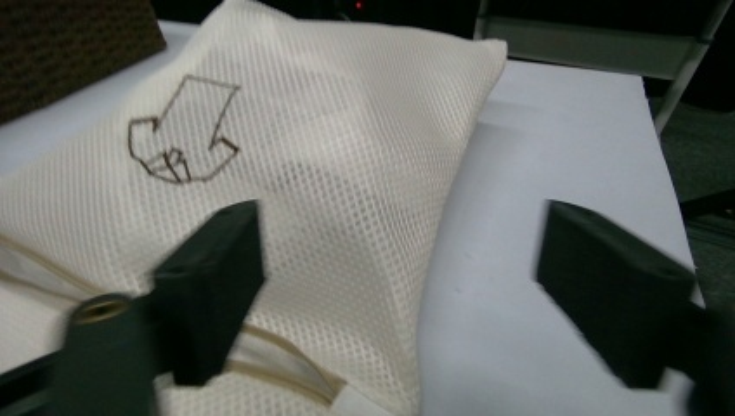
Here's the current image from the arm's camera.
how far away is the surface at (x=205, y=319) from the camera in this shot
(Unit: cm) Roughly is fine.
7 centimetres
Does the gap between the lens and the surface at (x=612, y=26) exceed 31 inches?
Yes
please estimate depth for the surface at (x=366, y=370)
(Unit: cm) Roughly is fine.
16 centimetres
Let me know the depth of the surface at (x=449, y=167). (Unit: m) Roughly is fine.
0.22 metres
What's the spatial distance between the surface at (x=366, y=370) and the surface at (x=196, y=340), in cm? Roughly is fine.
11 centimetres
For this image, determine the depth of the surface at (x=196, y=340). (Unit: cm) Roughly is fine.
7 centimetres
